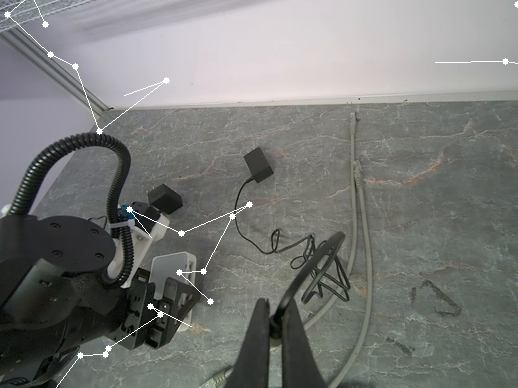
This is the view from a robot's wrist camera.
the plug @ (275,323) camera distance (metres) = 0.079
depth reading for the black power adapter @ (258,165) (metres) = 0.382
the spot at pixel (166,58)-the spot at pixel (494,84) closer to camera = spot at pixel (494,84)
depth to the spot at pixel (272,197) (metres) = 0.375
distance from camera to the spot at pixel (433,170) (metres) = 0.301
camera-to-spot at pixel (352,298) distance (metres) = 0.273
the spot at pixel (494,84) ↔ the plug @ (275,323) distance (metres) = 0.491
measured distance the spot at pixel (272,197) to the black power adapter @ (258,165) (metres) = 0.058
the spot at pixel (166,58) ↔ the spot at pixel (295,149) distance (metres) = 0.357
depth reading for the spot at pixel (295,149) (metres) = 0.400
